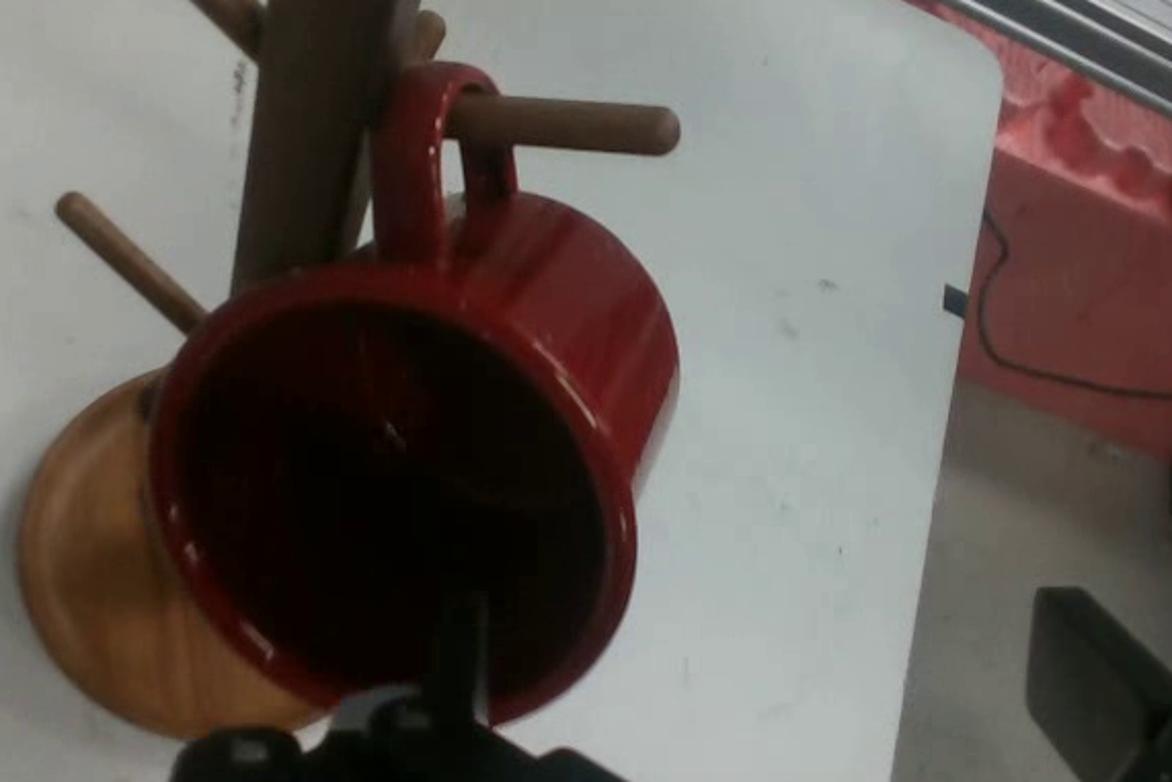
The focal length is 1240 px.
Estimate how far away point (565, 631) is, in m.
0.252
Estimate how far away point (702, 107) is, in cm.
67.2
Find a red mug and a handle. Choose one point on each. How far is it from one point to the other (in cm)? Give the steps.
Red mug: pixel (417, 423), depth ≈ 31.4 cm
Handle: pixel (427, 91), depth ≈ 23.9 cm
Offset in the image plane ≈ 6.8 cm
Depth offset = 31.4 - 23.9 = 7.5 cm
Straight-line distance = √(offset in the image plane² + depth offset²) = √(6.8² + 7.5²) = 10.1 cm
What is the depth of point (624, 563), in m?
0.235
